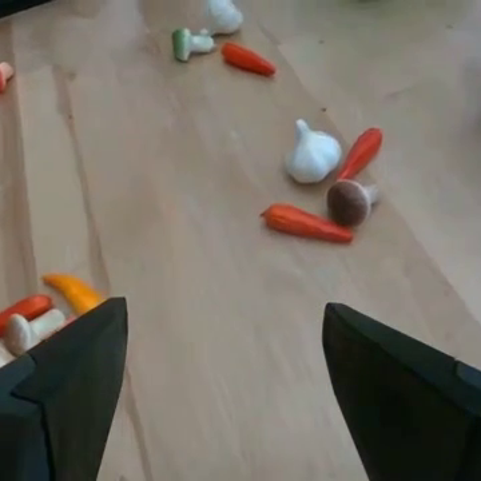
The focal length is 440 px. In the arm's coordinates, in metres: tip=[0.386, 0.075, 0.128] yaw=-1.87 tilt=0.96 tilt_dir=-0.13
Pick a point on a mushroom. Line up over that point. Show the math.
Mushroom: at (352, 198)
Going straight down, the gripper lands at: (271, 422)
Error right in the picture ≈ 0.060 m
Error up in the picture ≈ 0.120 m
Picture right, in the arm's axes = (cos(yaw), sin(yaw)) = (cos(-1.87), sin(-1.87)) = (-0.295, -0.956)
Picture up, in the arm's axes = (-sin(yaw), cos(yaw)) = (0.956, -0.295)
Move = error right × picture right + error up × picture up = 0.060 × (-0.295, -0.956) + 0.120 × (0.956, -0.295) = (0.097, -0.093) m
New position = tip + move = (0.386, 0.075) + (0.097, -0.093) = (0.483, -0.018) m
Length of the move = √(0.097² + (-0.093)²) = 0.134 m
Lined up to begin with (within 0.02 m)? 0.134 ≥ 0.02, so no
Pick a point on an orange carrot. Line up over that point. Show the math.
Orange carrot: at (289, 219)
Going straight down, the gripper lands at: (271, 422)
Error right in the picture ≈ 0.023 m
Error up in the picture ≈ 0.115 m
Picture right, in the arm's axes = (cos(yaw), sin(yaw)) = (cos(-1.87), sin(-1.87)) = (-0.295, -0.956)
Picture up, in the arm's axes = (-sin(yaw), cos(yaw)) = (0.956, -0.295)
Move = error right × picture right + error up × picture up = 0.023 × (-0.295, -0.956) + 0.115 × (0.956, -0.295) = (0.103, -0.056) m
New position = tip + move = (0.386, 0.075) + (0.103, -0.056) = (0.489, 0.019) m
Length of the move = √(0.103² + (-0.056)²) = 0.117 m
Lined up to begin with (within 0.02 m)? 0.117 ≥ 0.02, so no
